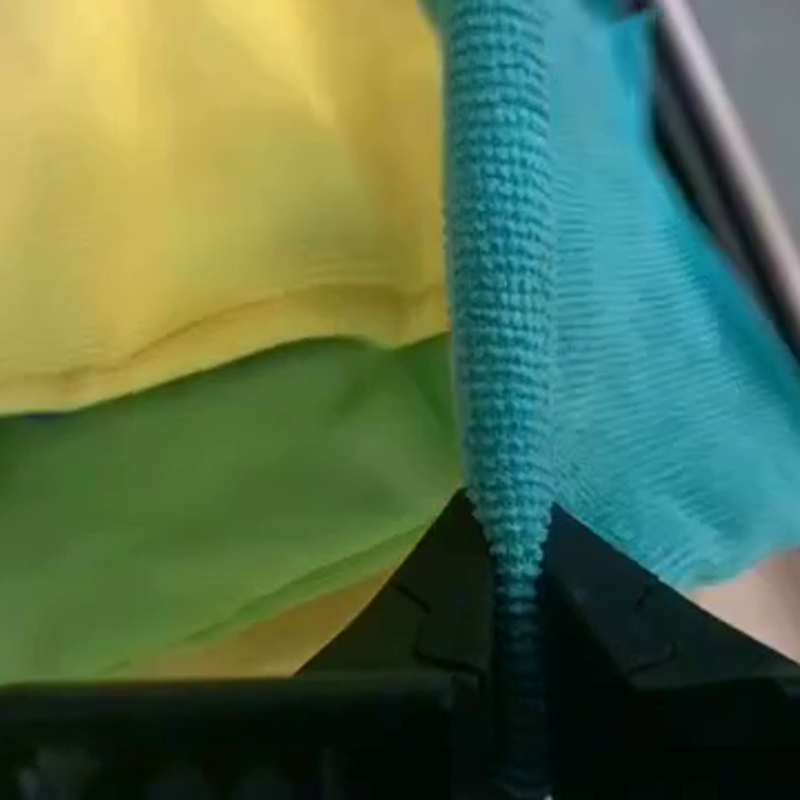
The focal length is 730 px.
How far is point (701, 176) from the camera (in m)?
0.268
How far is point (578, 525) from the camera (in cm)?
9.2
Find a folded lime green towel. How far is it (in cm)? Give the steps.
Location: (185, 512)
Opposite edges: (173, 385), (231, 636)
Size in pixels = √((231 − 173)² + (636 − 385)²) = 258 px
Actual size ≈ 7.8 cm
Distance from the camera = focal length × actual size / size in pixels = 730 × 7.8 / 258 = 22.1 cm
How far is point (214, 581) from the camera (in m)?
0.201
